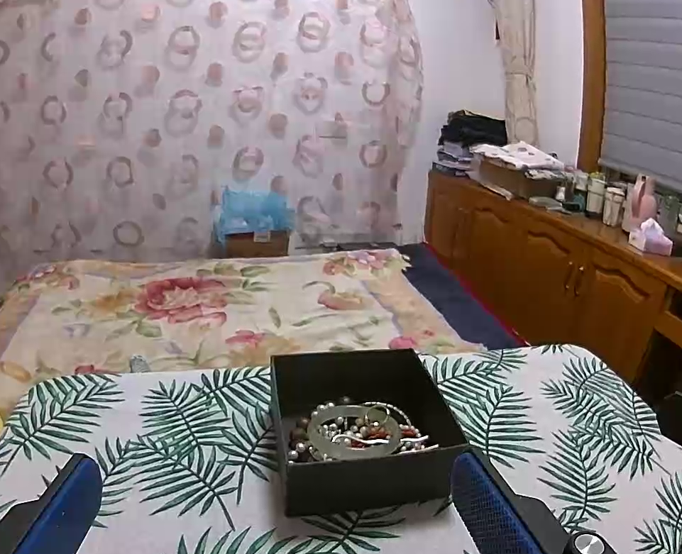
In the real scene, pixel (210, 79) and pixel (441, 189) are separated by 1.31 metres, point to point.
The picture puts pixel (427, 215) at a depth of 2.47 metres.
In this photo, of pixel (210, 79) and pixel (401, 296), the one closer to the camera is pixel (401, 296).
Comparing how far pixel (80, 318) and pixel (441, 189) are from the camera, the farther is pixel (441, 189).
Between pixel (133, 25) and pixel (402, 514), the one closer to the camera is pixel (402, 514).
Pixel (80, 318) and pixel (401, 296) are 0.93 metres apart.
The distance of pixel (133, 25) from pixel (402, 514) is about 2.18 metres.
